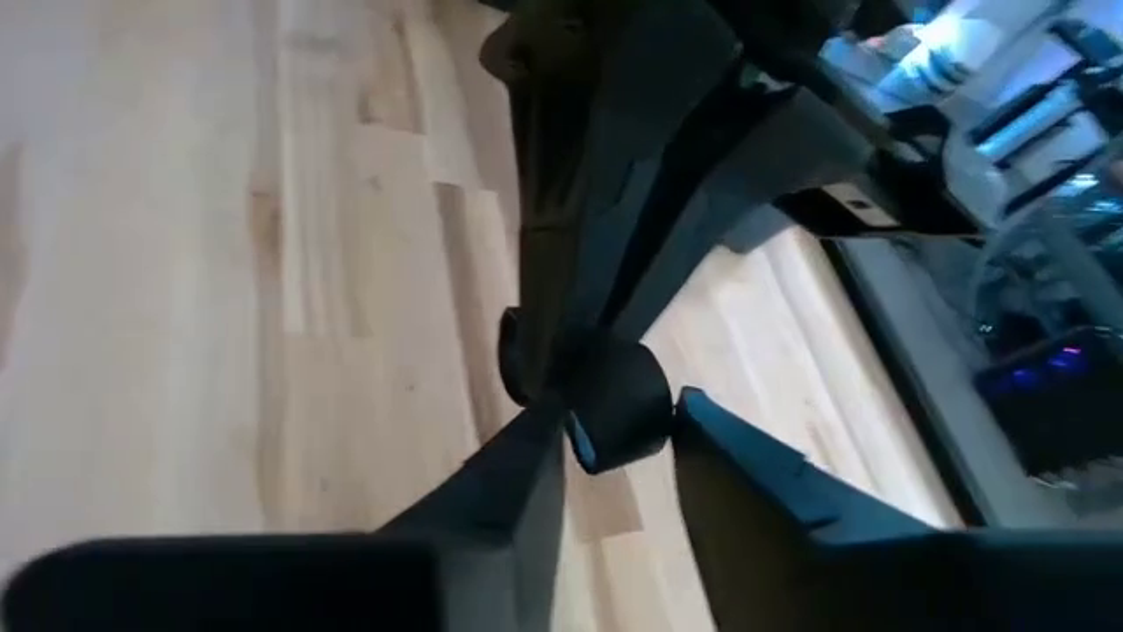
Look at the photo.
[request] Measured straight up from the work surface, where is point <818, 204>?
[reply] 7.4 inches
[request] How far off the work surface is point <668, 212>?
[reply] 7.8 inches
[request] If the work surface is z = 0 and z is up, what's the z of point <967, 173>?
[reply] 8.9 inches
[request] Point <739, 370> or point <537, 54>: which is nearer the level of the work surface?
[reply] point <739, 370>
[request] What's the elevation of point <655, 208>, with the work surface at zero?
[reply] 7.7 inches
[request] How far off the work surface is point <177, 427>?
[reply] 0.0 inches
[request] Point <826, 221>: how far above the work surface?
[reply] 7.3 inches
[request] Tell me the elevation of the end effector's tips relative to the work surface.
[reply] 7.0 inches
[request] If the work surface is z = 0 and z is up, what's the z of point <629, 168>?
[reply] 8.0 inches
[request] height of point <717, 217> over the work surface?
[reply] 7.9 inches
